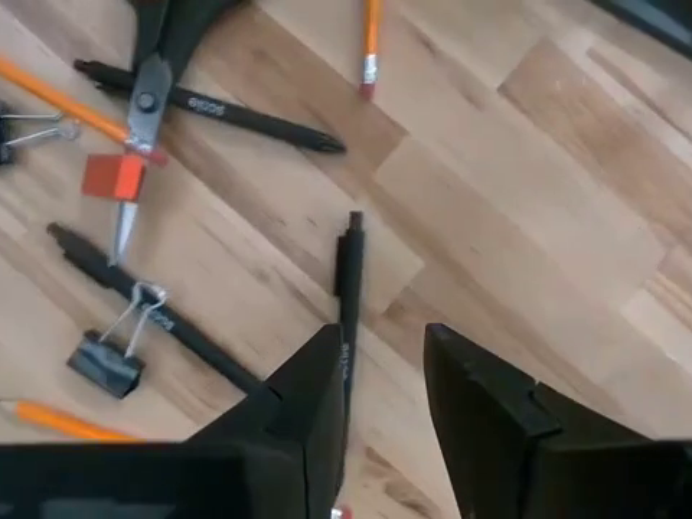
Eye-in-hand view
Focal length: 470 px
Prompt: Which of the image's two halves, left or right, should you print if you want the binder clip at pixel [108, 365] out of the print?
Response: Right.

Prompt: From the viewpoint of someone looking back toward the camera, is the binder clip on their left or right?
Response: Right.

